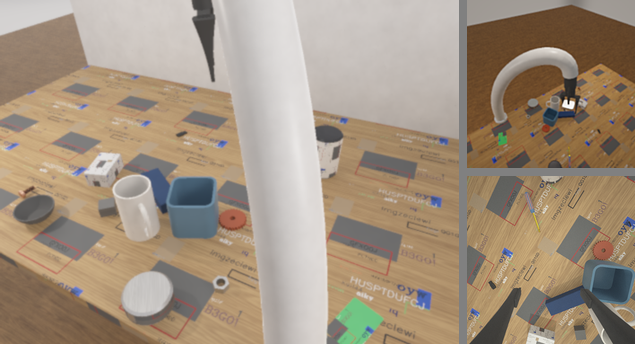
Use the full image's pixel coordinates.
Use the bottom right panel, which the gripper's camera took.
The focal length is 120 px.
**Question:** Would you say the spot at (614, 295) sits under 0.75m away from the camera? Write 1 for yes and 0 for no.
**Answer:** 1

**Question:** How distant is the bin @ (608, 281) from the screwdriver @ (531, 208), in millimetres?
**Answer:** 325mm

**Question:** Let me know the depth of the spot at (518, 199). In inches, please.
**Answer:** 14in

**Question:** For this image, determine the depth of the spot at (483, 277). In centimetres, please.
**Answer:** 40cm

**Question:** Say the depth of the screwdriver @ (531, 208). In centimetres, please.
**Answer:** 35cm

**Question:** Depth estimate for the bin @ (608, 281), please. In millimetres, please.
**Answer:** 383mm

